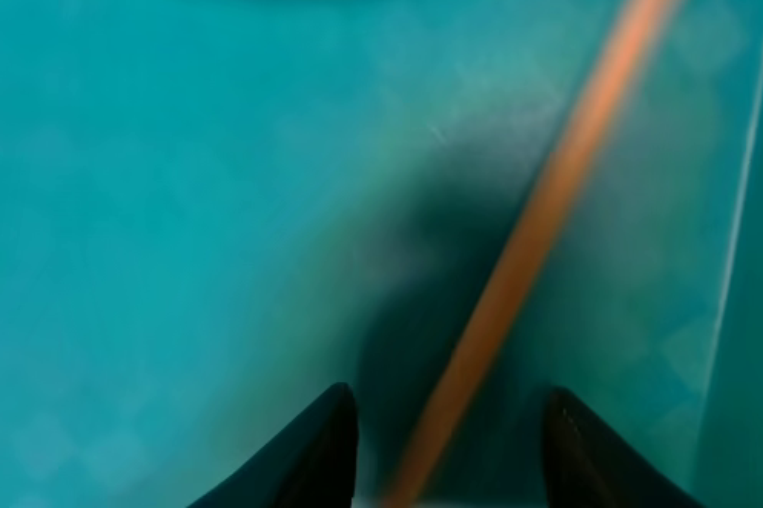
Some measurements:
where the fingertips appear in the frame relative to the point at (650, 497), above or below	Above.
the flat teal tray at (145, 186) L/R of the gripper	Left.
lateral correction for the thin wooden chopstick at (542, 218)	Right.
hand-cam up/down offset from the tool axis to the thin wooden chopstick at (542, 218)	3 centimeters up.
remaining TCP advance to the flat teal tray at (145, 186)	3 centimeters.
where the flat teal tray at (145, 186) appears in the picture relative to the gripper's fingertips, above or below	Above.
